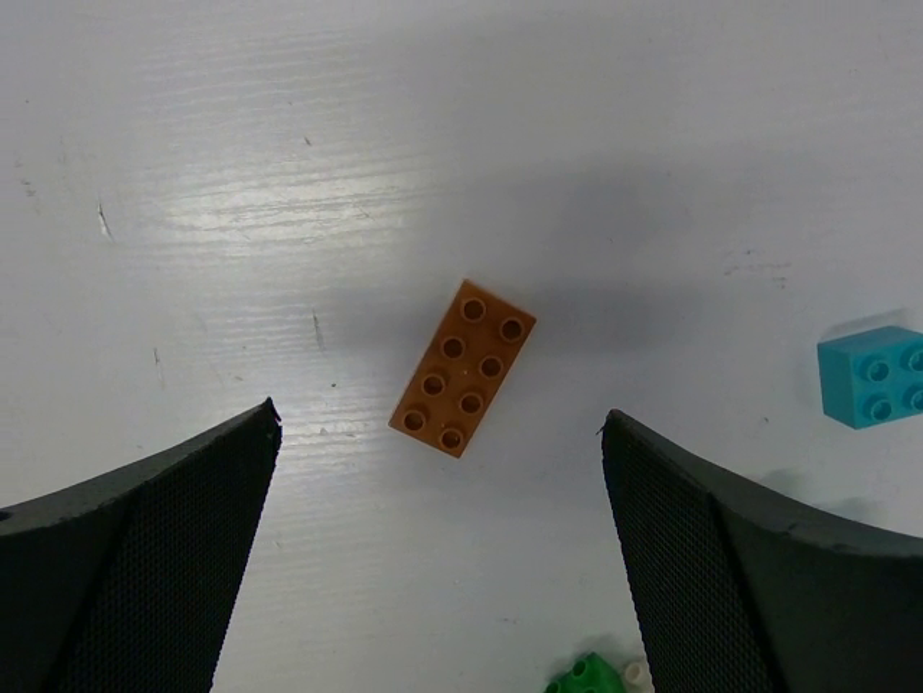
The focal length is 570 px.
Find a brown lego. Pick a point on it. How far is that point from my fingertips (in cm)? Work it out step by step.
Where the fingertips would meet: at (437, 417), depth ≈ 14.9 cm
Brown lego: at (482, 332), depth ≈ 21.3 cm
Forward = object depth - fingertip depth = 21.3 - 14.9 = 6.4 cm
Right of the fingertips ≈ 1.4 cm
Down from the fingertips ≈ -2.4 cm
Total distance = √(forward² + right² + down²) = √(6.4² + 1.4² + (-2.4)²) = 7.0 cm
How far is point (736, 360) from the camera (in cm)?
22.7
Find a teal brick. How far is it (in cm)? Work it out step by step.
Location: (870, 368)
Opposite edges: (868, 331), (878, 423)
Span in pixels = √((878 - 868)² + (423 - 331)²) = 93 px
True span ≈ 3.6 cm
Distance from the camera = focal length × true span / span in pixels = 570 × 3.6 / 93 = 22.1 cm
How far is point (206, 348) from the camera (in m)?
0.219
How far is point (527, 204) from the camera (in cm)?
21.0
